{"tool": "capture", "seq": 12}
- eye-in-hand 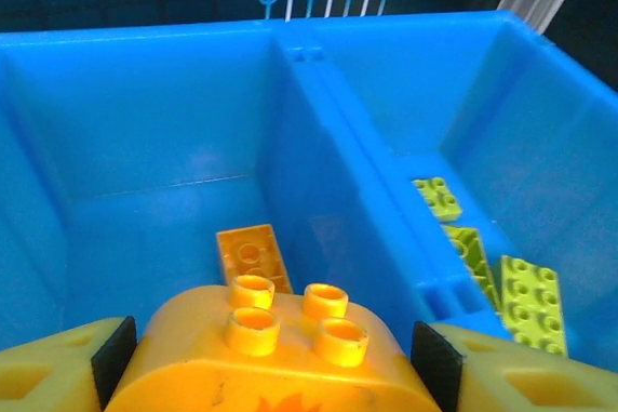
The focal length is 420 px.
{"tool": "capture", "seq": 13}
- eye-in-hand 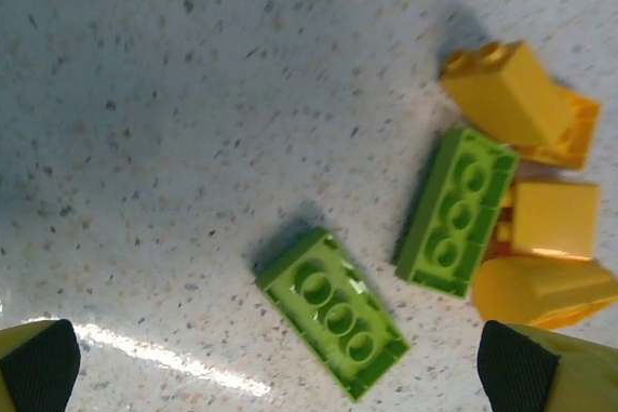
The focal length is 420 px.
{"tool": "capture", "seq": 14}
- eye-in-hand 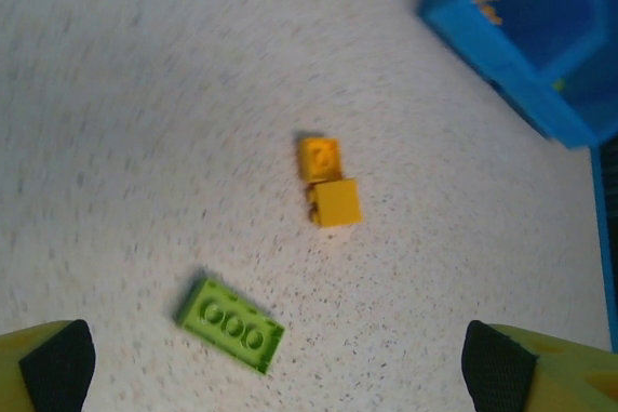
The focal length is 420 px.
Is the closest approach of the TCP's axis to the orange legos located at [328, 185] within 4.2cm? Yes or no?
no
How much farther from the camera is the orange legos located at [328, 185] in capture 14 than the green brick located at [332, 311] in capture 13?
13.9cm
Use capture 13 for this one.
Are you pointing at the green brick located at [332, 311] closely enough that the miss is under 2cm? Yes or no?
no
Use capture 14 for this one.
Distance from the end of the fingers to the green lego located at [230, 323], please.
16.4cm
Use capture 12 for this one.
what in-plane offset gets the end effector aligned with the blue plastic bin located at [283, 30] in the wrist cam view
0.2cm to the right, 4.6cm up
